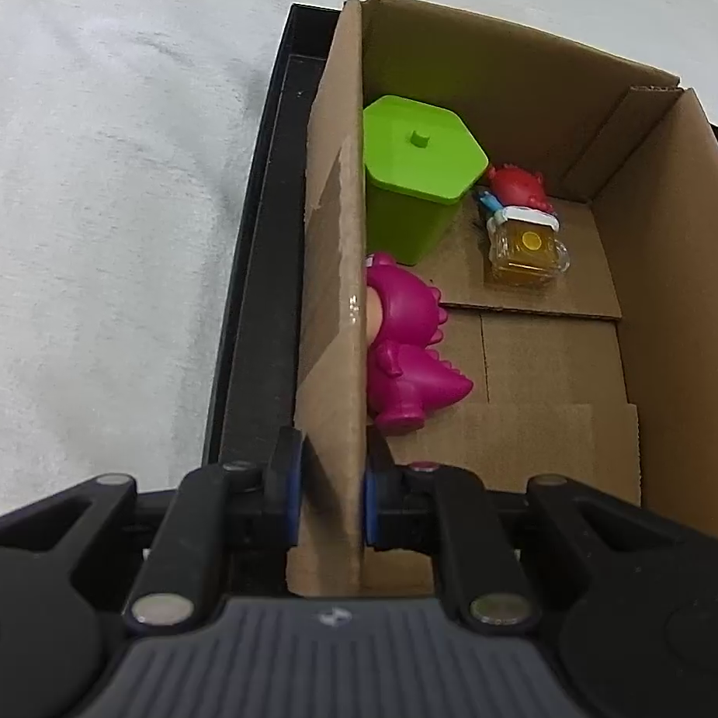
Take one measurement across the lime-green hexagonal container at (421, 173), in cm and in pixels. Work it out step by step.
Actual span ≈ 6.0 cm
Opposite edges: (424, 103), (428, 251)
Span in the image = √((428 - 424)² + (251 - 103)²) = 148 px
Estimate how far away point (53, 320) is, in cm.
21.2
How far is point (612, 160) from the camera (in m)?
0.245
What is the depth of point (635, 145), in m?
0.233
